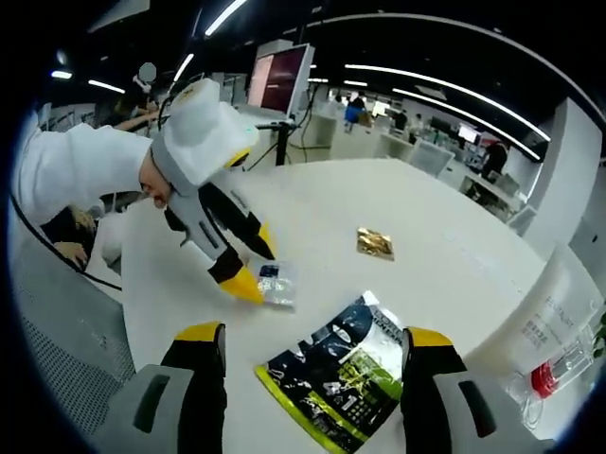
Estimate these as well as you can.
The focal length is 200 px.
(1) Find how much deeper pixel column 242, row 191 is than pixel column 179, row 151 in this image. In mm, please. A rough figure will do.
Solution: roughly 289 mm
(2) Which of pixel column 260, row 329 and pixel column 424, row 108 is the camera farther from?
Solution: pixel column 424, row 108
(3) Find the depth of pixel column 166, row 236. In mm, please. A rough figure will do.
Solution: roughly 253 mm
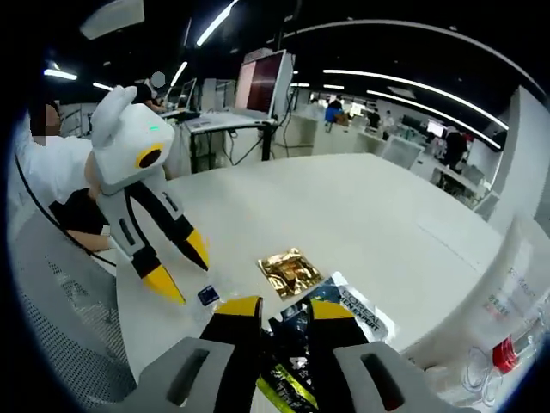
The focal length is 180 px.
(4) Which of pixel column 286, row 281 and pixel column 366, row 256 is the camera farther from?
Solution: pixel column 366, row 256
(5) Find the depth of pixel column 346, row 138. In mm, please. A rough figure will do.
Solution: roughly 2425 mm
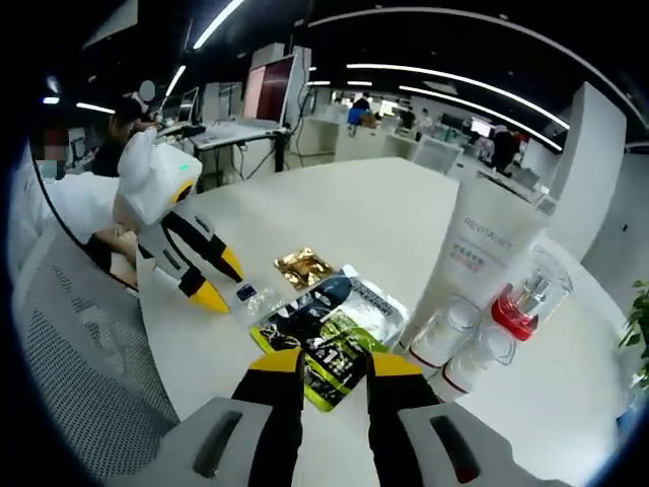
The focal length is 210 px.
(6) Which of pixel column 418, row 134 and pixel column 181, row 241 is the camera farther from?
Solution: pixel column 418, row 134
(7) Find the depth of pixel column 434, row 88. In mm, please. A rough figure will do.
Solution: roughly 3252 mm
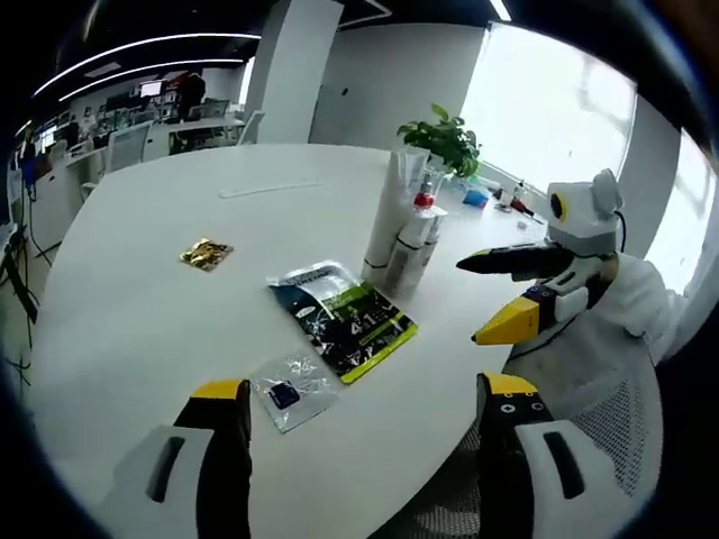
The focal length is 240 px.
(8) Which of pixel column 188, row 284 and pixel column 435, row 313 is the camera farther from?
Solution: pixel column 435, row 313
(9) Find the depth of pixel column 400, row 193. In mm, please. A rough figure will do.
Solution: roughly 246 mm
